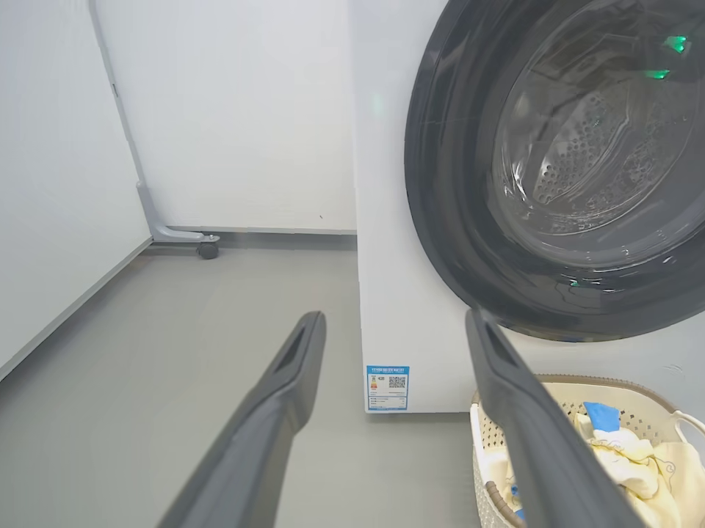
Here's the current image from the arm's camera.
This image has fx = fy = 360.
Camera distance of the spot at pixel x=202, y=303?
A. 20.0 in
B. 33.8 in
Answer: B.
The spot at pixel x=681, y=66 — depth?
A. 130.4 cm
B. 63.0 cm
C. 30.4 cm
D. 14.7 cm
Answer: C.
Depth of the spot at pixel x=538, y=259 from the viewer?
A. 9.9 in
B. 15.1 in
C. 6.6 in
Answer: B.
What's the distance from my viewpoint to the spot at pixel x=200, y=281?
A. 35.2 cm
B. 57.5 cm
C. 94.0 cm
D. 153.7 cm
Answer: C.
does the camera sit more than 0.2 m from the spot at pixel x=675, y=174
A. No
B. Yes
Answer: B.
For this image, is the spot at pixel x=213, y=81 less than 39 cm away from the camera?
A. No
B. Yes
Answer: A.
